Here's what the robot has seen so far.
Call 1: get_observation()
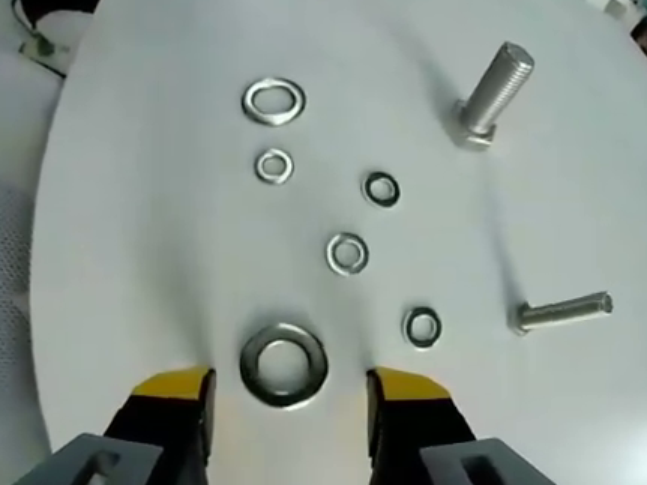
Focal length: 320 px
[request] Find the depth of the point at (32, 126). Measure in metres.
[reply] 0.142
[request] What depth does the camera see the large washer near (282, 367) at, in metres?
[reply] 0.122
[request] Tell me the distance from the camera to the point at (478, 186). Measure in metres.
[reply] 0.158
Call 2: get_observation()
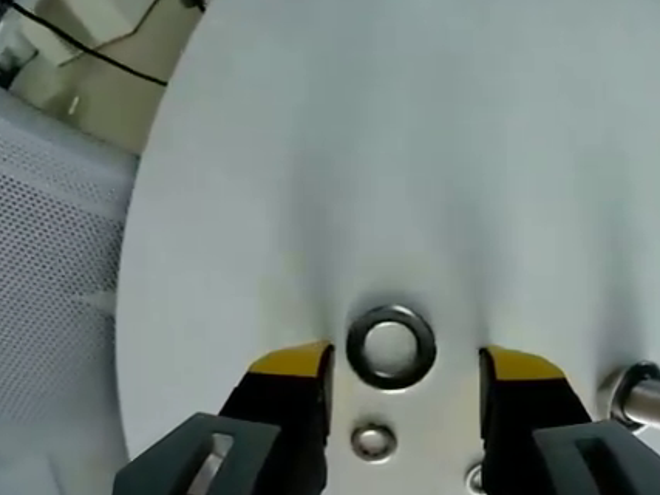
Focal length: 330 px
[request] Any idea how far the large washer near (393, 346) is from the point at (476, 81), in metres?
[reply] 0.134
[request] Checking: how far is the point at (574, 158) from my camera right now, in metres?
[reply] 0.122
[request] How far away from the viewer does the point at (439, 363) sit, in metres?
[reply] 0.120
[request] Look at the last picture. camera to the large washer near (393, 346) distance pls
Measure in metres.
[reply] 0.125
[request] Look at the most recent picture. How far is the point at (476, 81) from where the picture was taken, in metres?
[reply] 0.140
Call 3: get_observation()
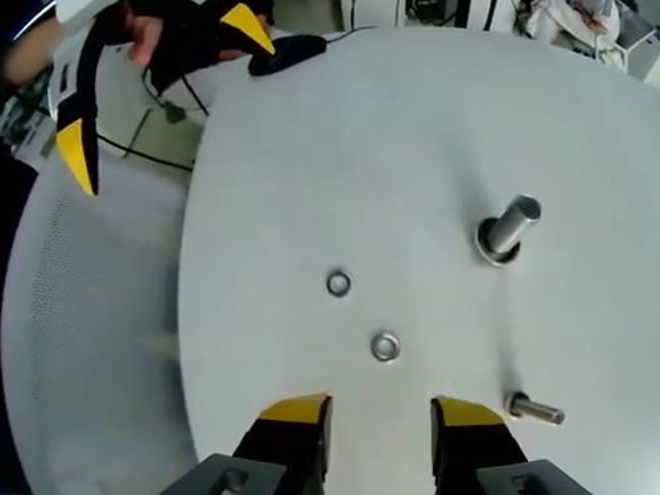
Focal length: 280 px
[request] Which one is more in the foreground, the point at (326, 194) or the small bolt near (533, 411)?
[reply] small bolt near (533, 411)
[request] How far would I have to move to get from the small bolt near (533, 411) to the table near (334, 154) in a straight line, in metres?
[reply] 0.249
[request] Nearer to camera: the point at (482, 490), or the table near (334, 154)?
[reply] point at (482, 490)
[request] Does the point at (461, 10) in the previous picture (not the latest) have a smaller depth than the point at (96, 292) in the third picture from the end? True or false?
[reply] false
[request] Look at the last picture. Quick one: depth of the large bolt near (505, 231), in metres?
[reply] 0.146
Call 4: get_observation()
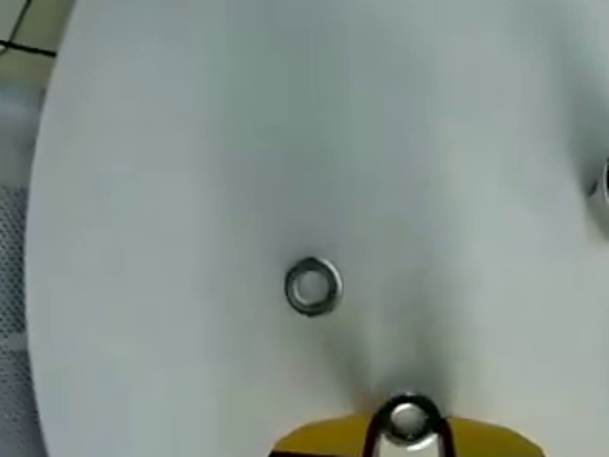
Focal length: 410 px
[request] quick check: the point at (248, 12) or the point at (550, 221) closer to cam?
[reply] point at (550, 221)
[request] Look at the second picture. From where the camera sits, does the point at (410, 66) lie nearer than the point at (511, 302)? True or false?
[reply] false
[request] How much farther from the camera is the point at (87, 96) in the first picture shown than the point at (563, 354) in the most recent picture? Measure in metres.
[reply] 0.044
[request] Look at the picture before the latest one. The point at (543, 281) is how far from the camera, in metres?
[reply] 0.167
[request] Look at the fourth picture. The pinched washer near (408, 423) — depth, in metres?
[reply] 0.114
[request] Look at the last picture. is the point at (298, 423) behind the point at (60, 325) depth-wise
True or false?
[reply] false
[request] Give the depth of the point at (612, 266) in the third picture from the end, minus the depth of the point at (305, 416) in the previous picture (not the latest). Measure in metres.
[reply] 0.025
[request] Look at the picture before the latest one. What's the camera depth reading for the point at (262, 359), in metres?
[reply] 0.187
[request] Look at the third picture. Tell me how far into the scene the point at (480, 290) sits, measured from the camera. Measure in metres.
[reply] 0.176
